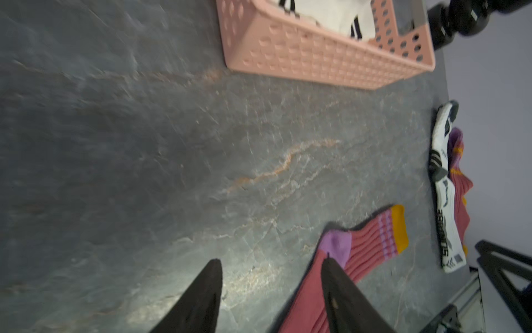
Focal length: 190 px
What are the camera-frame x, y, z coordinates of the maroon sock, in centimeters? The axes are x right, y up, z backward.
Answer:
14.6, -10.6, -27.1
